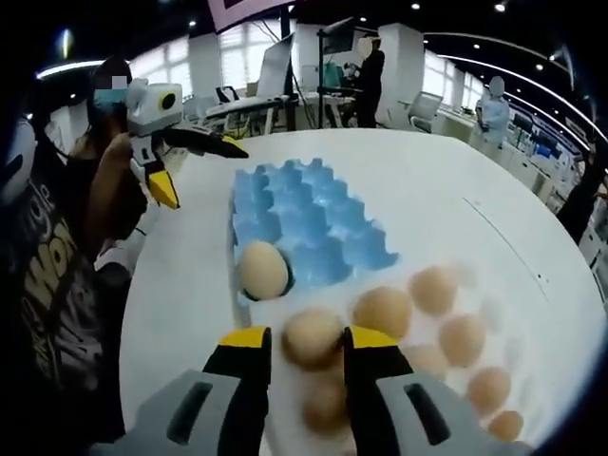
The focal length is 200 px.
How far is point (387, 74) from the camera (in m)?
2.67
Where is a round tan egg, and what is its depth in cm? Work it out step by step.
Position in the image: (262, 268)
Edges: (255, 241), (270, 298)
Apparent size = sqrt((270 - 255)^2 + (298 - 241)^2) = 59 px
Physical size: about 4.5 cm
Distance = focal length * physical size / apparent size = 200 * 4.5 / 59 = 15.3 cm
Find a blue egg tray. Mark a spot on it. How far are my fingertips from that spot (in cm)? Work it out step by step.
Where the fingertips would meet: at (324, 316), depth: about 12.8 cm
Blue egg tray: at (292, 206), depth: about 22.5 cm
Ahead = object depth - fingertip depth = 22.5 - 12.8 = 9.7 cm
Right of the fingertips: about -2.8 cm
Down from the fingertips: about -8.7 cm
Total distance = sqrt(ahead^2 + right^2 + down^2) = sqrt(9.7^2 + (-2.8)^2 + (-8.7)^2) = 13.3 cm
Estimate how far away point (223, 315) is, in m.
0.16
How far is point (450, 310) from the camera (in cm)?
11.1
